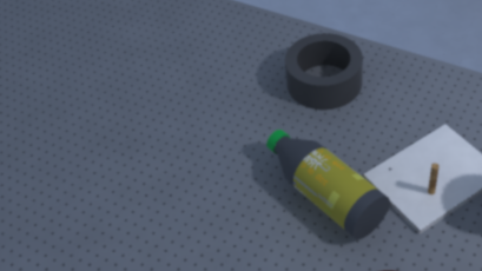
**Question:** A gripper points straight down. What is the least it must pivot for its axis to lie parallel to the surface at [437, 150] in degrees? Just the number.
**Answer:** 90

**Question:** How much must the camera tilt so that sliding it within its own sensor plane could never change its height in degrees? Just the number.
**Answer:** 43

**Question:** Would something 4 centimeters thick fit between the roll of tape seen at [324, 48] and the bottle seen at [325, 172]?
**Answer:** yes

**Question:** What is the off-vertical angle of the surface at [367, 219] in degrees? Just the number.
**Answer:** 0

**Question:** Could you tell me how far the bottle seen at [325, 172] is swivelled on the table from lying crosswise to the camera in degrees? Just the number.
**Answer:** 51

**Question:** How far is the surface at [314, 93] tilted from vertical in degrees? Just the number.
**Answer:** 0

